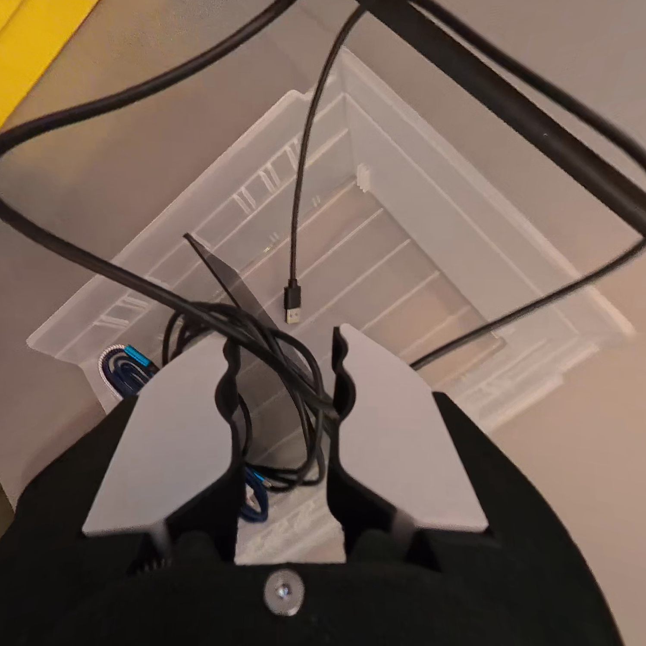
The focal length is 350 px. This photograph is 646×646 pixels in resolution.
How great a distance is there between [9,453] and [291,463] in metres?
0.315

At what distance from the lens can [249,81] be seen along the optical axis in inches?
13.55

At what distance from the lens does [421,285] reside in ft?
0.936

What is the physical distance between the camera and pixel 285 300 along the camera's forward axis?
0.287 metres

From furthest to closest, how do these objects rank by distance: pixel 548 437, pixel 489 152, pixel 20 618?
pixel 489 152, pixel 548 437, pixel 20 618

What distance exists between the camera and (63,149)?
1.237 feet

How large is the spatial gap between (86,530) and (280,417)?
0.773 ft

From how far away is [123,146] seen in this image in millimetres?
362

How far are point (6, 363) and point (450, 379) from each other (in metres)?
0.453

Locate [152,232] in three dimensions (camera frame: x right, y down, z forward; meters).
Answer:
(-0.111, -0.057, 0.220)

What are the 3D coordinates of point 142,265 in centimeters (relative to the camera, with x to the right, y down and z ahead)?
(-12.7, -3.9, 23.4)

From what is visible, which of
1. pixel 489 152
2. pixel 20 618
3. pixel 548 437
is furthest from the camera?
pixel 489 152

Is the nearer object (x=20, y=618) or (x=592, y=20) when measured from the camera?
(x=20, y=618)

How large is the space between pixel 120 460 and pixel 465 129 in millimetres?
330

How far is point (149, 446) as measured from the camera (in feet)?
0.238

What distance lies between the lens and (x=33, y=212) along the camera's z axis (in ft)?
1.222

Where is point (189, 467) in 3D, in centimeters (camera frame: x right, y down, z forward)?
(-2.9, 3.1, 6.9)

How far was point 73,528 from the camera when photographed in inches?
2.17

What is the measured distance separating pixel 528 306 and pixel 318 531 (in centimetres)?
16.9

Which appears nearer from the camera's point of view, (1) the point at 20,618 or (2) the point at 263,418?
(1) the point at 20,618

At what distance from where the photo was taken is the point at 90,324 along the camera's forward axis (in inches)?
9.65

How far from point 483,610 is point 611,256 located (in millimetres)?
293
